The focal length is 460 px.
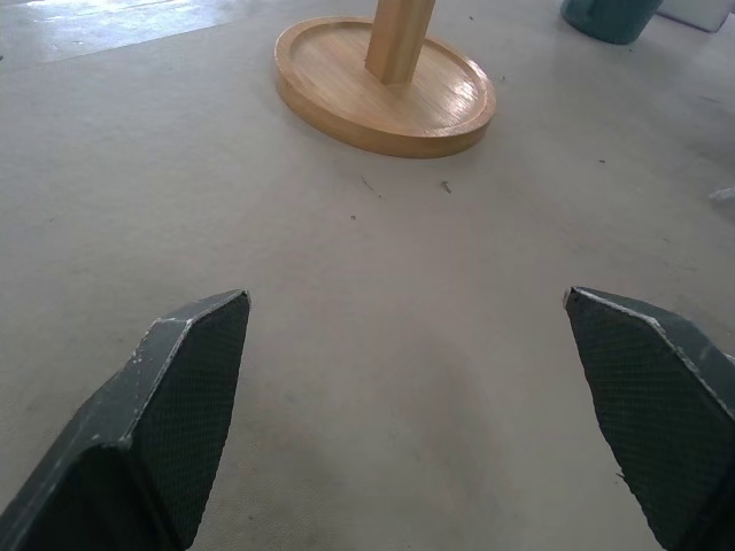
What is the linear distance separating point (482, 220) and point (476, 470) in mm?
111

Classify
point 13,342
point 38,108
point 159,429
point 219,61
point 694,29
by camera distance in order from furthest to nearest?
point 694,29 > point 219,61 > point 38,108 > point 13,342 > point 159,429

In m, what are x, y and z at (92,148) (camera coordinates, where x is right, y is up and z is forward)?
(-0.108, 0.051, 0.177)

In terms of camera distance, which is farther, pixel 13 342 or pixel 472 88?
pixel 472 88

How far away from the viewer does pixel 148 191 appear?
0.168 meters

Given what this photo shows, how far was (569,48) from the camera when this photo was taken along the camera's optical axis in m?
0.371

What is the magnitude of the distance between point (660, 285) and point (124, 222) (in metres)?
0.217

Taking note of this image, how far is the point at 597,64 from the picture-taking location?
36.0 cm

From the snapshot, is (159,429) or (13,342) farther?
(13,342)

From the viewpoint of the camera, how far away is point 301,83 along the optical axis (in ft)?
0.724

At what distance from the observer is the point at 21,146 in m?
0.170

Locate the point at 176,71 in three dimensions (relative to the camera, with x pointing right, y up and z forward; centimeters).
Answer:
(-9.6, 10.3, 22.4)

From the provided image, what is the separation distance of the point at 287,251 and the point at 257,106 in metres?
0.098

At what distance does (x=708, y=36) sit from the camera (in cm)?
47.7

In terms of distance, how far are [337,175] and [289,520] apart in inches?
5.48

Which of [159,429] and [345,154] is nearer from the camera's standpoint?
[159,429]

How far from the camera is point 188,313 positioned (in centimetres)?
8.0

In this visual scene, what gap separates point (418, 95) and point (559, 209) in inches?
3.74

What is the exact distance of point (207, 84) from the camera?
22.3 centimetres

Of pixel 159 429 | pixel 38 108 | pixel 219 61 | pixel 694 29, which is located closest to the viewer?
pixel 159 429

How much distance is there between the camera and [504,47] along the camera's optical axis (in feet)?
1.116

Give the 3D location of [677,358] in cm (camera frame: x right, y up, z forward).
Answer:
(4.7, -1.2, 6.7)

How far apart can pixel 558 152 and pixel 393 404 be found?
192 millimetres
